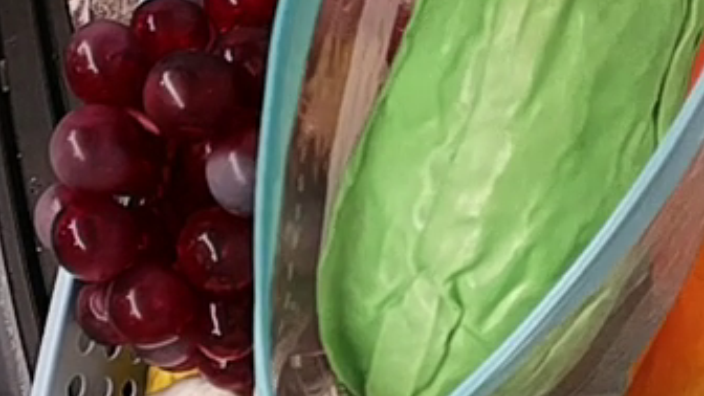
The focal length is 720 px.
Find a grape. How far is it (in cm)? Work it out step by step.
Pixel: (149, 166)
Opposite edges: (51, 142), (167, 159)
Span in the image = √((167 − 51)² + (159 − 142)²) = 117 px
Actual span ≈ 2.7 cm
Distance from the camera = focal length × actual span / span in the image = 720 × 2.7 / 117 = 16.6 cm
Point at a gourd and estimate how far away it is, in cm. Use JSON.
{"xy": [535, 40], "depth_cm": 7.9}
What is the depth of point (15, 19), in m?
0.334
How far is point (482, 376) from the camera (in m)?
0.080
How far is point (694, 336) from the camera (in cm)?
18.6
